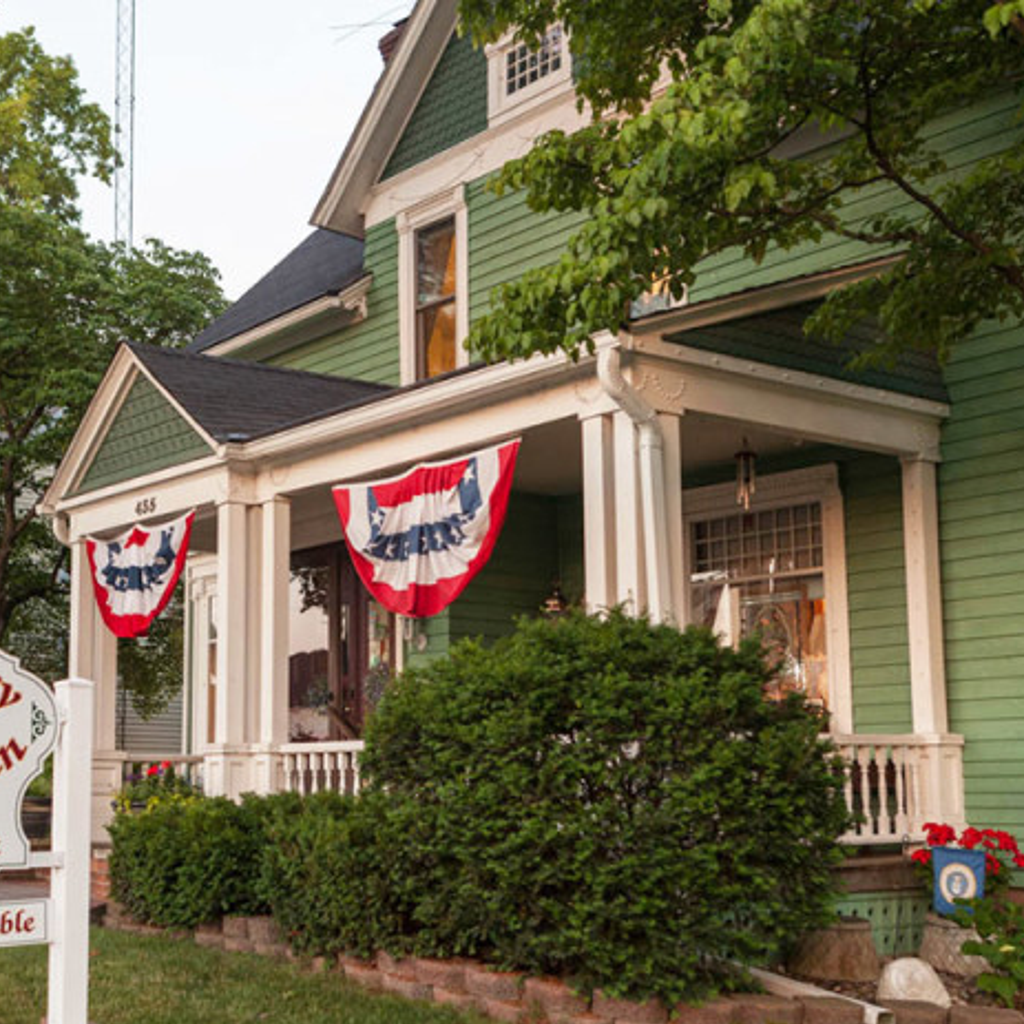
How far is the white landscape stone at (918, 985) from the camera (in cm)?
675.0
